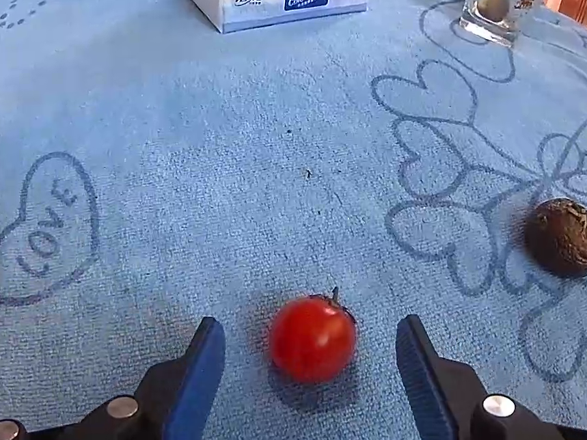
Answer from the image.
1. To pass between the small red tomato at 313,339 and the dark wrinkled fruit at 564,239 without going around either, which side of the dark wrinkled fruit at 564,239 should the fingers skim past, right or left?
Left.
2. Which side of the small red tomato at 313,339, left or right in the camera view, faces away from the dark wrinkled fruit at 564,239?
Left.
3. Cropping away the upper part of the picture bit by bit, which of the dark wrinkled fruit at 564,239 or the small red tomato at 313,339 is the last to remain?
The small red tomato.
